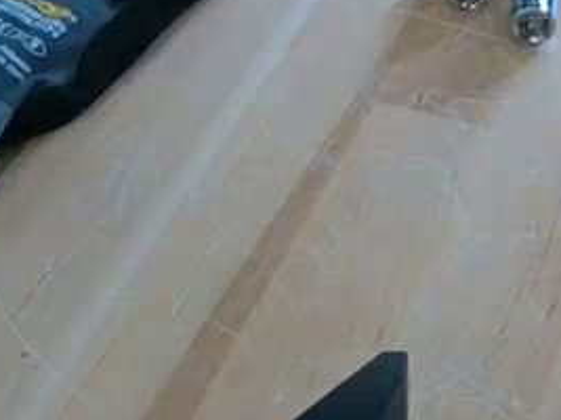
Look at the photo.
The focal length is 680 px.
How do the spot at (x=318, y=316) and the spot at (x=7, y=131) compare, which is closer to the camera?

The spot at (x=318, y=316), by the look of it.

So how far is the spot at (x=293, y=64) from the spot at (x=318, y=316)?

The distance is about 11.0 cm.

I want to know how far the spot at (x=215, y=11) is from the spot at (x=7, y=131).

Roughly 9.4 cm.

